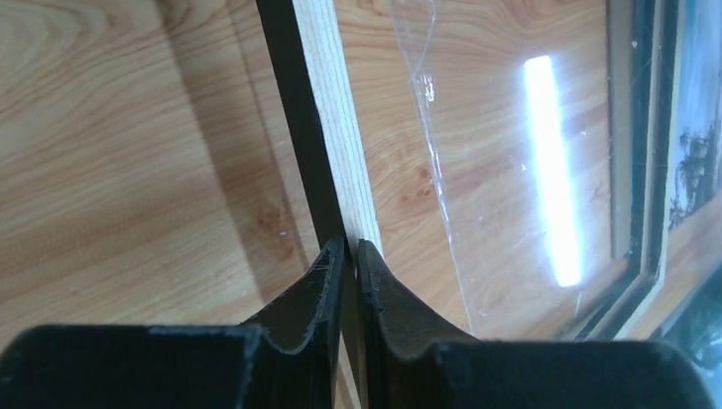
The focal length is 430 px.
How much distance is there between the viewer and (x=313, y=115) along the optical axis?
12.6cm

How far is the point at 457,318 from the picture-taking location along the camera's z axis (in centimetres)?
27.4

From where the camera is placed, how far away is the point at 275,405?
41mm

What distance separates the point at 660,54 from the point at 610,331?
239 millimetres

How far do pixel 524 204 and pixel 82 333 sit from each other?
29.5 centimetres

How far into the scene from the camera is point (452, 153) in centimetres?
24.8

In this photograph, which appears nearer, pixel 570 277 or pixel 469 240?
pixel 469 240

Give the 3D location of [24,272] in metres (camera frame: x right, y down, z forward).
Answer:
(-0.113, 0.023, 0.140)

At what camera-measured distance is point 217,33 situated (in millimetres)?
163

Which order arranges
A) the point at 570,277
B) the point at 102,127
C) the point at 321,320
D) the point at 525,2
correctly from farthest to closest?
the point at 570,277 → the point at 525,2 → the point at 102,127 → the point at 321,320

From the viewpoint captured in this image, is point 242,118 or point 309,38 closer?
point 309,38

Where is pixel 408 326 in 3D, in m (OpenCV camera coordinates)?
(0.008, 0.022, 0.078)

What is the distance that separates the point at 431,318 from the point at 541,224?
257mm

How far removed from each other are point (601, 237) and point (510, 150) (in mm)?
156

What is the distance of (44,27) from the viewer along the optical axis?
0.433 feet

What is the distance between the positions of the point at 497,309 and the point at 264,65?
223 millimetres

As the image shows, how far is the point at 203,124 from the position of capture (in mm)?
166

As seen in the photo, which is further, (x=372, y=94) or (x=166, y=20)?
(x=372, y=94)

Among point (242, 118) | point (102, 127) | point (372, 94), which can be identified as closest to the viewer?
point (102, 127)

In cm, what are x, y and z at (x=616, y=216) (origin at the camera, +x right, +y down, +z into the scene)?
(21.9, 1.1, 36.9)

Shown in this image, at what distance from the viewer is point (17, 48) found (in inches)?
5.08

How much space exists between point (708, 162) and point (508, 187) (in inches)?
13.54

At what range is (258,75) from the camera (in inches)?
6.88
